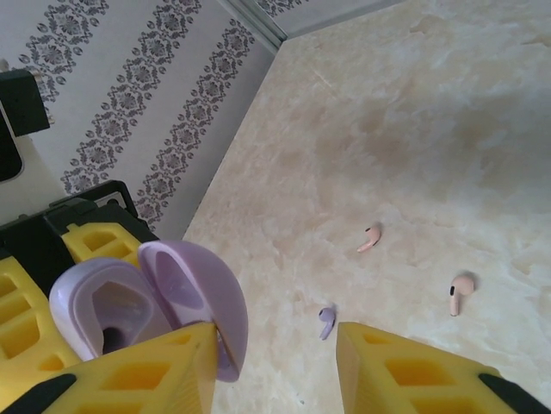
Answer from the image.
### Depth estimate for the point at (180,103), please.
27.9 inches.

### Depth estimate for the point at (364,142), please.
16.9 inches.

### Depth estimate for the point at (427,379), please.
2.8 inches.

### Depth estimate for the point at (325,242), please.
16.1 inches.

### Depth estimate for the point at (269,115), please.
25.2 inches.

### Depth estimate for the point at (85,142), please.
24.7 inches.

